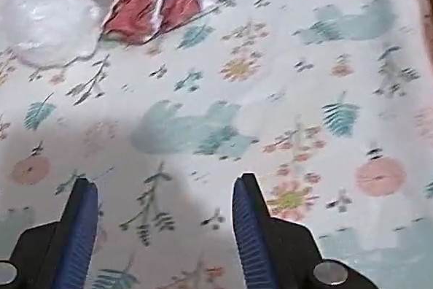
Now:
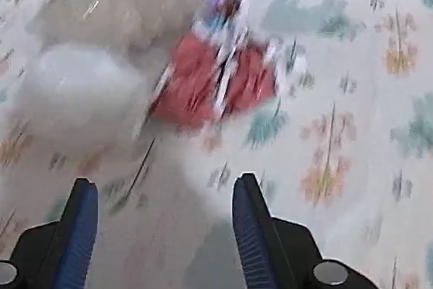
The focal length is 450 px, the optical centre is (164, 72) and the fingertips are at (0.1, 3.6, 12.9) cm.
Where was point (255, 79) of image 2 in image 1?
out of view
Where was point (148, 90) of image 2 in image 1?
[102, 15]
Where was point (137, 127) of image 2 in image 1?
[94, 43]
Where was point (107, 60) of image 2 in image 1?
out of view
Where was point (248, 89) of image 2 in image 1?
[178, 6]
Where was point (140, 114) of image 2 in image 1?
[95, 32]
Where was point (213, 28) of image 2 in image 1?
out of view
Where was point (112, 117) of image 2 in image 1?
[74, 36]
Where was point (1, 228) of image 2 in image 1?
out of view
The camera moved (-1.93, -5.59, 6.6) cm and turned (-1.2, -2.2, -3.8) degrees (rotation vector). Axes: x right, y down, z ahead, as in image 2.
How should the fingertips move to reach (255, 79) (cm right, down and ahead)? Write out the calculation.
Same point in image 1: out of view, so can't triangulate
Estimated depth ≈ 22.3 cm
Right of the camera = (x − centre x) × depth / focal length = (255 − 164) × 22.3 / 450 = 4.5 cm
Down from the camera = (y − centre y) × depth / focal length = (79 − 72) × 22.3 / 450 = 0.3 cm
Offset = (right, down, depth) − fingertips = (4.5, 0.3, 22.3) − (0.1, 3.6, 12.9) = (4.4, -3.3, 9.4) cm
Would closing now pinch that exact spot? no
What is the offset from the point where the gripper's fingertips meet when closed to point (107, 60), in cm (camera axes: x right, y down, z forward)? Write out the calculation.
Same point in image 1: out of view, so can't triangulate
Estimated depth ≈ 21.8 cm
Right of the camera = (x − centre x) × depth / focal length = (107 − 164) × 21.8 / 450 = -2.8 cm
Down from the camera = (y − centre y) × depth / focal length = (60 − 72) × 21.8 / 450 = -0.6 cm
Offset = (right, down, depth) − fingertips = (-2.8, -0.6, 21.8) − (0.1, 3.6, 12.9) = (-2.9, -4.2, 8.9) cm
Would closing now pinch that exact spot? no
